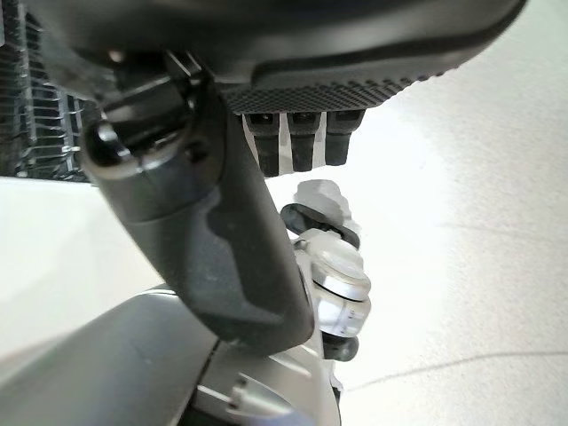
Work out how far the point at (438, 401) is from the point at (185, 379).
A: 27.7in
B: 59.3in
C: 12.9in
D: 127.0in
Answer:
A
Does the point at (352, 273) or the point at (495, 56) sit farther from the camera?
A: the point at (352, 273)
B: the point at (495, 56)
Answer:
B
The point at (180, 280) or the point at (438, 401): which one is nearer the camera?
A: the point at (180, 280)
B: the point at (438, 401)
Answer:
A
